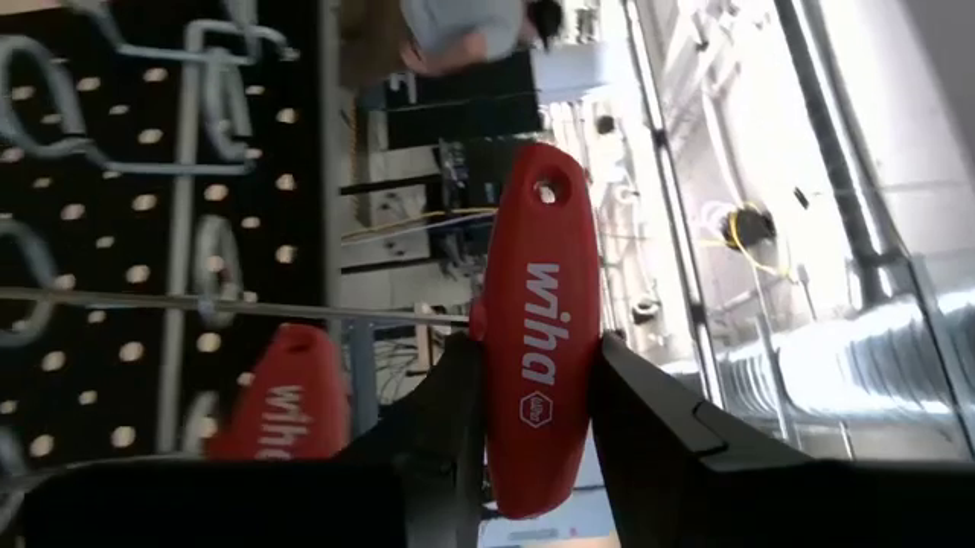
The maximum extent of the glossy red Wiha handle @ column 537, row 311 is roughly 7.3 cm.
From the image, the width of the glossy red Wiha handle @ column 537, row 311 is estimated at 2.5 cm.
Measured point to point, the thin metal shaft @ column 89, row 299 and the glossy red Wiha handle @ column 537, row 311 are 15.9 cm apart.
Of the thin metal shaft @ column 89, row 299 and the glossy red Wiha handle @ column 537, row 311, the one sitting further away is the thin metal shaft.
